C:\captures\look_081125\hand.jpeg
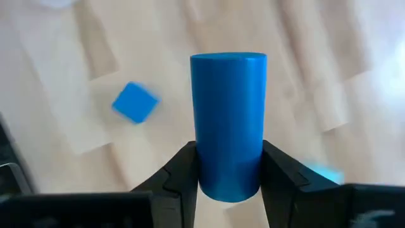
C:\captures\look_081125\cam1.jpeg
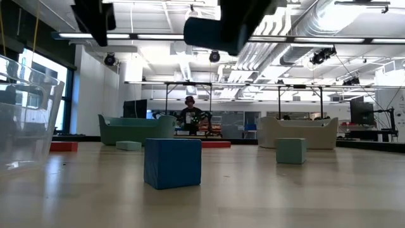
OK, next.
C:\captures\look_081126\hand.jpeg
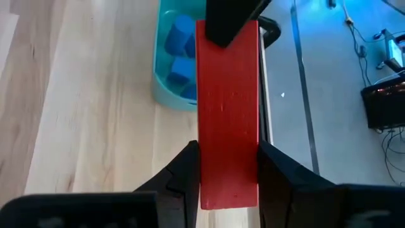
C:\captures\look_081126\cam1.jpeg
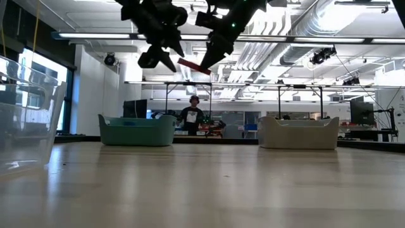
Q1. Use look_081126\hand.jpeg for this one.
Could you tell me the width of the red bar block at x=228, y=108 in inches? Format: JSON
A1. {"result_in": 1.1}

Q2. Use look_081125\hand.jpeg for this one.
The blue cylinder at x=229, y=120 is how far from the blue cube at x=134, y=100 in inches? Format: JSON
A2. {"result_in": 5.8}

